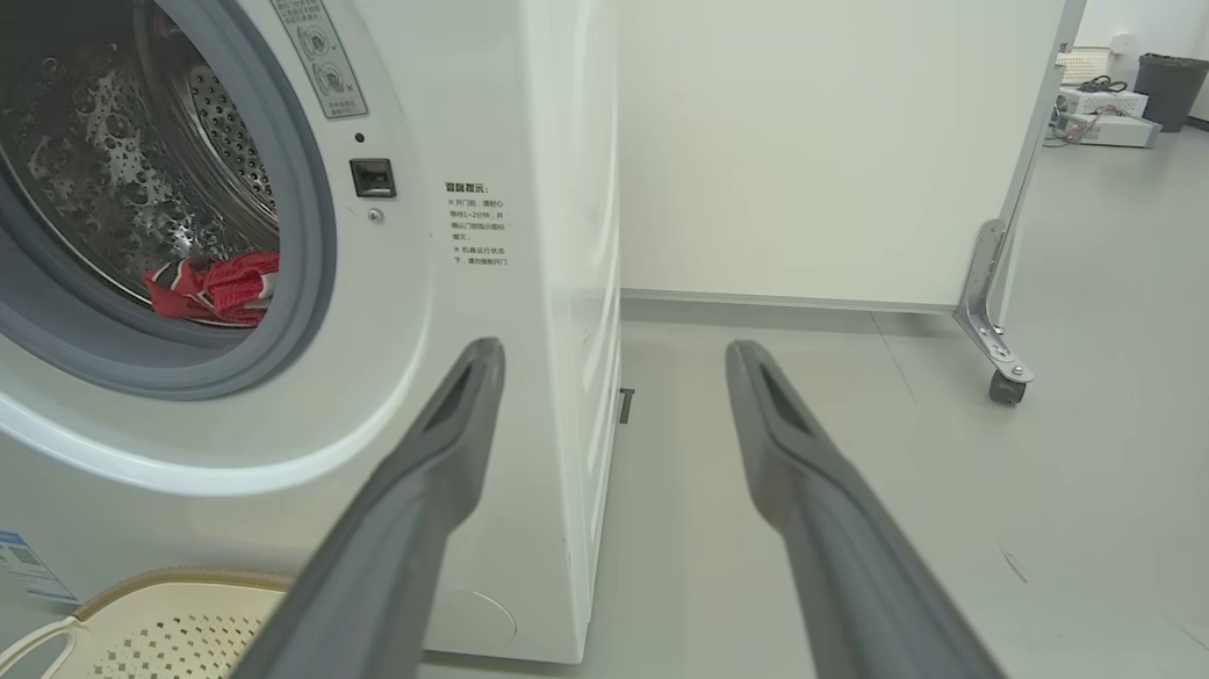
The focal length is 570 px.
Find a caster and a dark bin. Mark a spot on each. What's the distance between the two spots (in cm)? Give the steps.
Caster: pixel (1008, 392), depth ≈ 87.2 cm
Dark bin: pixel (1168, 81), depth ≈ 289.8 cm
Gap in the image plane ≈ 291.5 cm
Depth gap = 289.8 - 87.2 = 202.6 cm
Total distance = sqrt(gap in the image plane^2 + depth gap^2) = sqrt(291.5^2 + 202.6^2) = 355.0 cm
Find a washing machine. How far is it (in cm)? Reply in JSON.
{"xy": [353, 73], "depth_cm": 27.4}
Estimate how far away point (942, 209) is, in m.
0.921
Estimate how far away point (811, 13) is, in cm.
79.2
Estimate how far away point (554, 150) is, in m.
0.308
